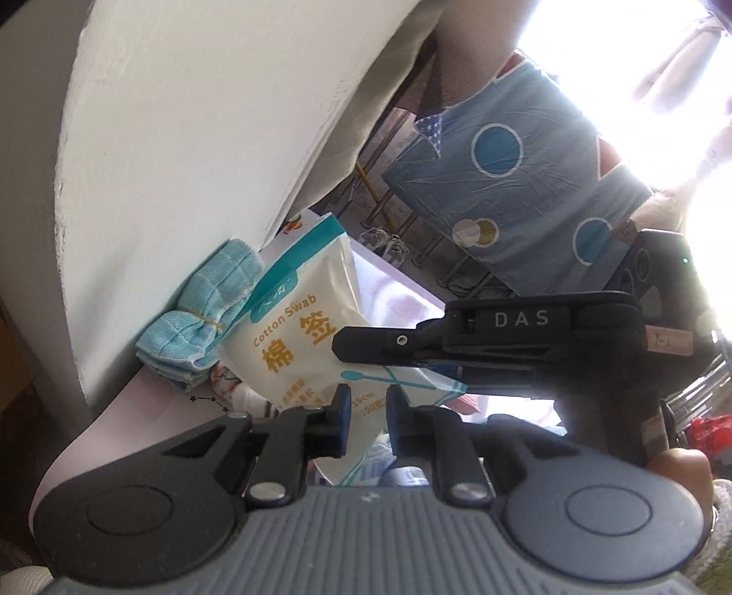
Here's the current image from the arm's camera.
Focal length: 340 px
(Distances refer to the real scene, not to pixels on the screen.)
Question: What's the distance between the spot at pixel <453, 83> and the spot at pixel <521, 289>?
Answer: About 1148 millimeters.

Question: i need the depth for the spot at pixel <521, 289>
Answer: About 1459 millimeters.

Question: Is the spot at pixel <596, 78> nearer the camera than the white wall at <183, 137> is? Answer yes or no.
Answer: No.

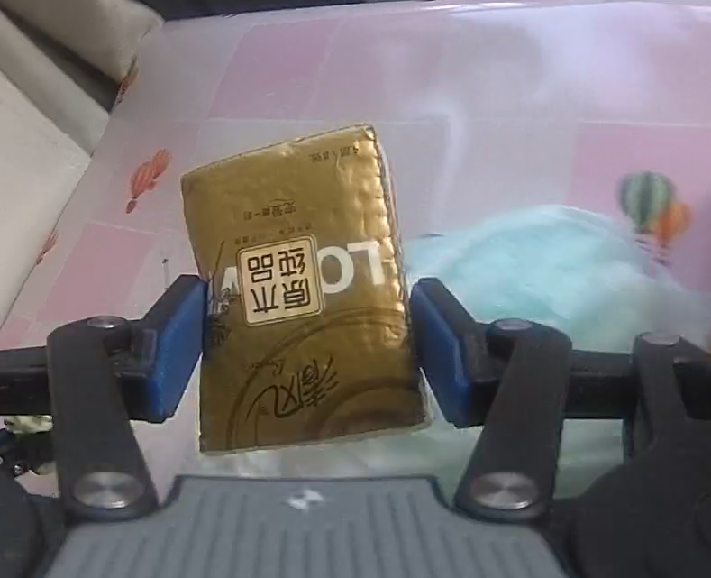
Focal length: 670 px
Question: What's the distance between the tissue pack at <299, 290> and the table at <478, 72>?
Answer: About 346 millimeters.

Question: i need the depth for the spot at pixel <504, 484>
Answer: About 65 millimeters.

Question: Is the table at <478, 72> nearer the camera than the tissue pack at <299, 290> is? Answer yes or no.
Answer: No.

